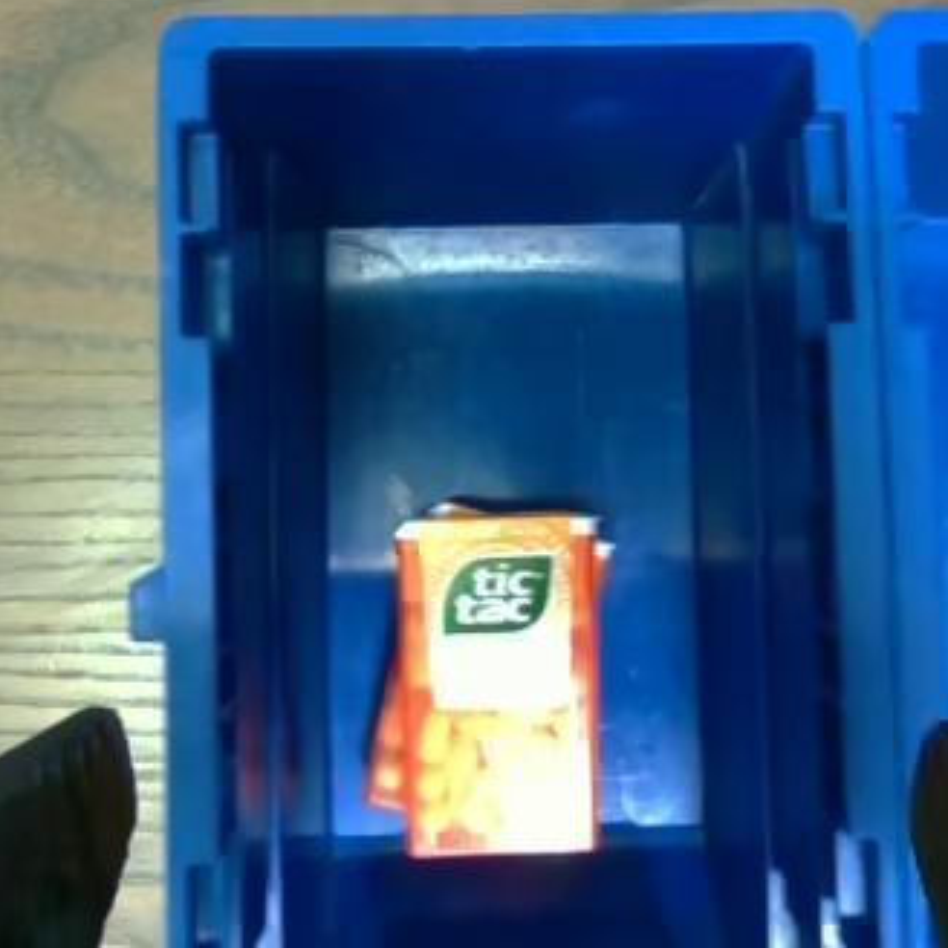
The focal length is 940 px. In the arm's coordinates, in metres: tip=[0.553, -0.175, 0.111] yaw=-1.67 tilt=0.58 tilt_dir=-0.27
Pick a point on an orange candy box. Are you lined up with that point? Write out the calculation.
Orange candy box: pixel (498, 686)
Spot straight below the gripper: (486, 680)
Gap right in the picture ~ 0.001 m
Gap up in the picture ~ -0.002 m
Picture right, in the arm's axes = (cos(yaw), sin(yaw)) = (cos(-1.67), sin(-1.67)) = (-0.099, -0.995)
Picture up, in the arm's axes = (-sin(yaw), cos(yaw)) = (0.995, -0.099)
Move = gap right * picture right + gap up * picture up = 0.001 * (-0.099, -0.995) + (-0.002) * (0.995, -0.099) = (-0.002, -0.001) m
Target = tip + move = (0.553, -0.175) + (-0.002, -0.001) = (0.551, -0.176) m
Distance to move = sqrt((-0.002)**2 + (-0.001)**2) = 0.002 m
Lined up (within 0.02 m)? 0.002 < 0.02, so yes
